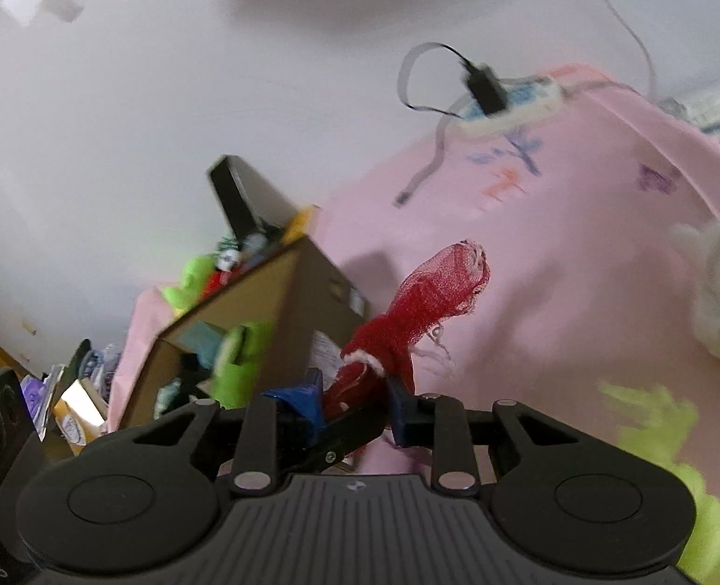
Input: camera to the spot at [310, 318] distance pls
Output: 28.6 cm
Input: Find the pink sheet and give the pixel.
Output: [569, 252]
